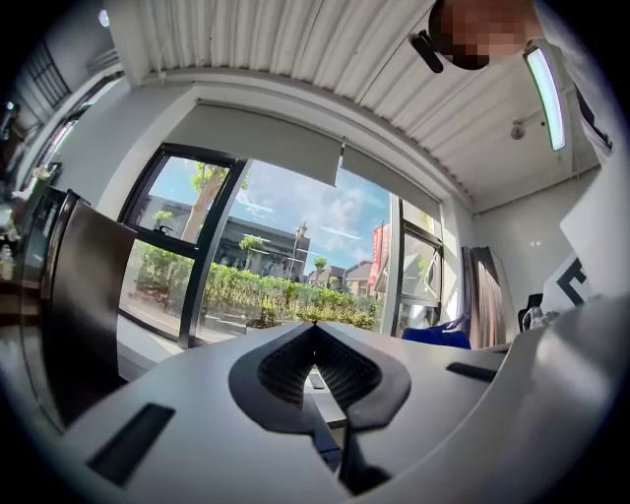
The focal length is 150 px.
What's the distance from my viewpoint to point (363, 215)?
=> I'd estimate 155.0 cm.
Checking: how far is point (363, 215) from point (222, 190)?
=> About 136.1 cm, straight-line.
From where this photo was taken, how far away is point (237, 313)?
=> 102.3 cm.
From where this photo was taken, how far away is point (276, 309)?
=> Roughly 112.3 cm.
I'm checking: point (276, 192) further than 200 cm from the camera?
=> no
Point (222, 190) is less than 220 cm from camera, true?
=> yes
